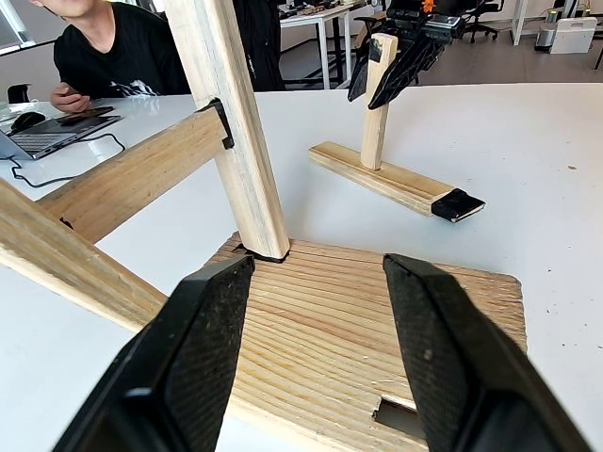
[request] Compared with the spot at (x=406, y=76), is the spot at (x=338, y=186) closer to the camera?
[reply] No
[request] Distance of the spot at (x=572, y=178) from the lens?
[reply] 293 mm
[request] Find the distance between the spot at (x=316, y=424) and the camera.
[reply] 150 mm
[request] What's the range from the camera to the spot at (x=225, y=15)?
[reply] 151 mm
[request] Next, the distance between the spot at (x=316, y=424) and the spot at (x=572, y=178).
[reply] 344 mm
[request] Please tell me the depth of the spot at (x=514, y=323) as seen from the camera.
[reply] 176 mm
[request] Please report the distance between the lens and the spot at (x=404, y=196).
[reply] 298 mm
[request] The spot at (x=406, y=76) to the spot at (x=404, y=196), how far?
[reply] 112 mm
